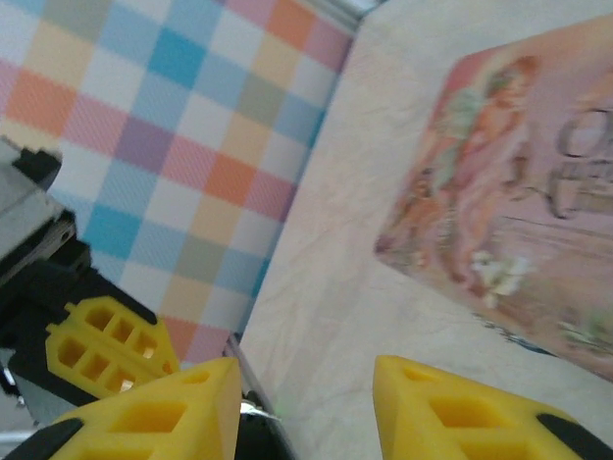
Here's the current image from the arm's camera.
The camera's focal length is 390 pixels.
Could you estimate how far the spot at pixel 554,314 is from the camera? In cm, please. -> I'd estimate 18.5 cm.
If I'm looking through this camera, how far away is the spot at pixel 69,275? In cm, please. -> I'd estimate 16.8 cm.
How far does the camera sit from the tin at pixel 520,190? In cm, please. -> Its depth is about 22.4 cm.
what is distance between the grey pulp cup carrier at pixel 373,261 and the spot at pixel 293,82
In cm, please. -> I can't tell, because I don't see any grey pulp cup carrier.
